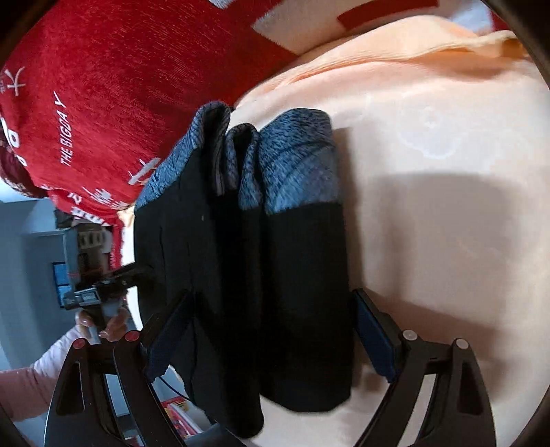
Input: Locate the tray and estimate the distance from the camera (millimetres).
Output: I don't see any tray in this image.
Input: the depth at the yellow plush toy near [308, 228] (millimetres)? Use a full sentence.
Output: This image doesn't seem to have a yellow plush toy in it.
